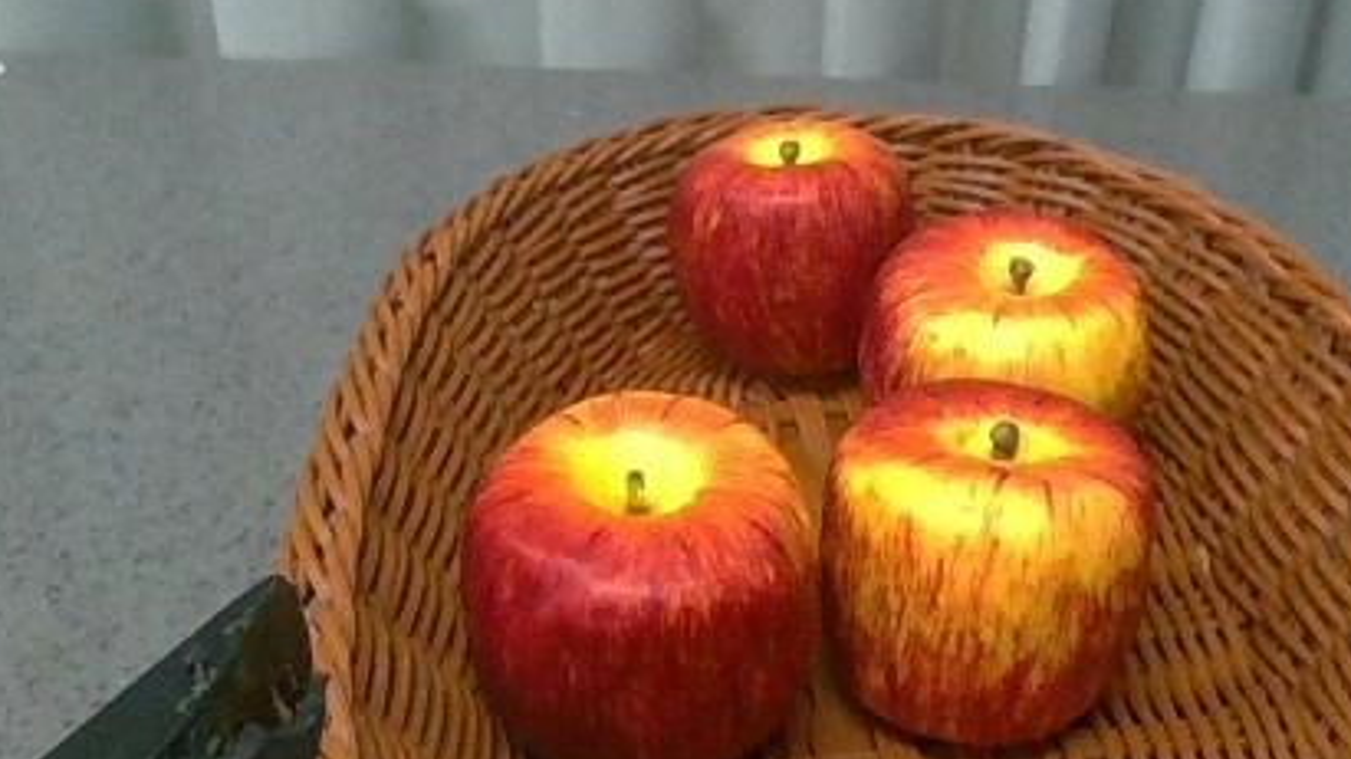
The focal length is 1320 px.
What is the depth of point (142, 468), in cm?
36.6
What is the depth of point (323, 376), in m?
0.408
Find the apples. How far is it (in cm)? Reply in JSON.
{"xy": [987, 560], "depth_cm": 23.9}
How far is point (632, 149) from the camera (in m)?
0.403
